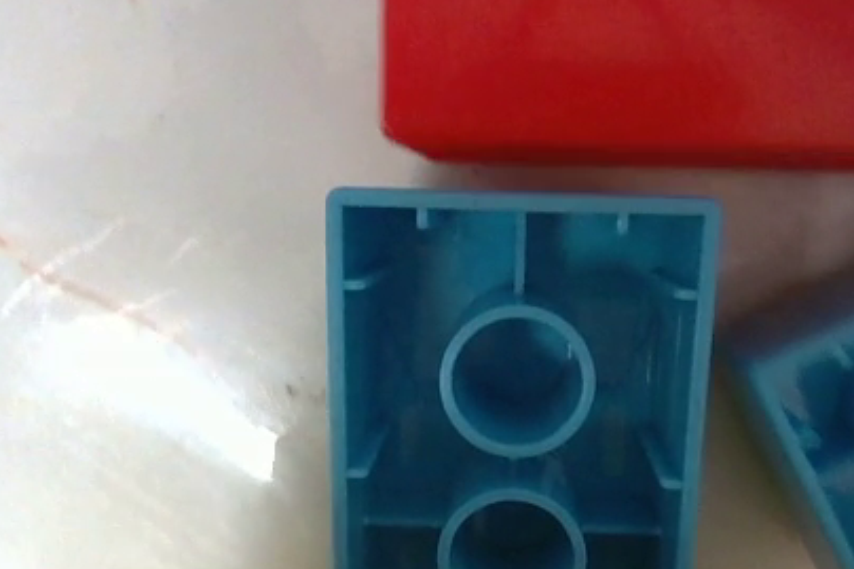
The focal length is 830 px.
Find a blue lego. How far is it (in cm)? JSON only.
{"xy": [521, 337], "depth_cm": 8.4}
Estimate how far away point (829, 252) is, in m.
0.09
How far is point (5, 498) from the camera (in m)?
0.10
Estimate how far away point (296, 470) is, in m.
0.10
